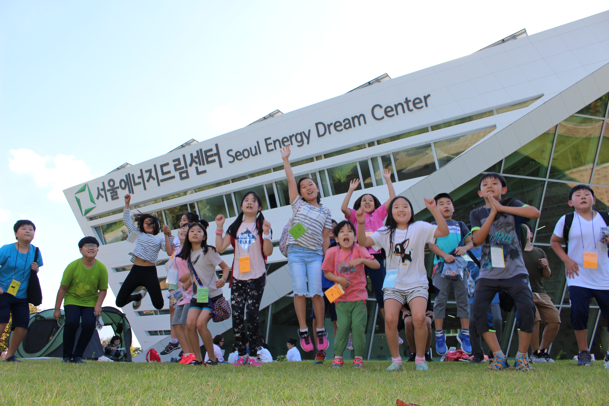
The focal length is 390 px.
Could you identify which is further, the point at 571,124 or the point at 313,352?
the point at 313,352

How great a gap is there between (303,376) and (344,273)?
1361 mm

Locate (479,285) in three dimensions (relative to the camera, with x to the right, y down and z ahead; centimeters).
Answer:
(171, 81, 375)

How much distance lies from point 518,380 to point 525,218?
1.71 meters

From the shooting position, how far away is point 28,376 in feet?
9.45

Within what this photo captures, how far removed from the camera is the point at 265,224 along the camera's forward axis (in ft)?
15.5

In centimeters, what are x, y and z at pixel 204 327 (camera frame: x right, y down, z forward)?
(-116, 145, 449)

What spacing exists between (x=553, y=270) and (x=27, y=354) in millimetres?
13509

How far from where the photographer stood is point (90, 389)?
7.32 feet

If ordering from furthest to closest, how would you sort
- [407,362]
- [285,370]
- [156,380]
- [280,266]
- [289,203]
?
[289,203], [280,266], [407,362], [285,370], [156,380]

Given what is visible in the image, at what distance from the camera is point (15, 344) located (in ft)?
16.4

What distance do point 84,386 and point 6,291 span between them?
361 cm

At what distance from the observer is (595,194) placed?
28.7 feet

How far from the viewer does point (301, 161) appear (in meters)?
18.4

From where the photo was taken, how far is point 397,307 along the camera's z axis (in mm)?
3742

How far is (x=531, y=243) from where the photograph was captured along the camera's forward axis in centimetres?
547

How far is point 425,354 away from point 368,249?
1.45m

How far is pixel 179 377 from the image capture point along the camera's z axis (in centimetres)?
283

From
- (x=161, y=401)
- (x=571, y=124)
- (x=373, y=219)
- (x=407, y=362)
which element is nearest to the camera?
(x=161, y=401)

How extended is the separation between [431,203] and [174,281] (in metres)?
3.57

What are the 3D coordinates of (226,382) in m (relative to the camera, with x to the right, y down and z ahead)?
(-0.52, 1.20, 2.57)

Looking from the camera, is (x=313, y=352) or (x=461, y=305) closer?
(x=461, y=305)

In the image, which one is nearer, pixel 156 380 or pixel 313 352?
pixel 156 380
